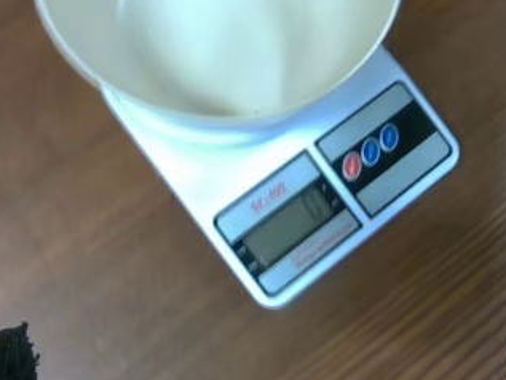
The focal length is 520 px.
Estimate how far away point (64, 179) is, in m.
0.31
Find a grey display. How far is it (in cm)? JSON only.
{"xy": [289, 227], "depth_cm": 29.3}
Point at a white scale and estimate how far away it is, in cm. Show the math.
Location: (203, 173)
Edge pixels: (184, 205), (387, 52)
Apparent size = sqrt((387 - 184)**2 + (205 - 52)**2) = 254 px
Actual size ~ 15.1 cm
Distance from the camera = focal length * actual size / apparent size = 520 * 15.1 / 254 = 30.9 cm
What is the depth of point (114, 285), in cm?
29.7
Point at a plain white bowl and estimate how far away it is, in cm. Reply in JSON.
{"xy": [224, 0], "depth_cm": 29.7}
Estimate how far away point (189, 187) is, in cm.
29.0
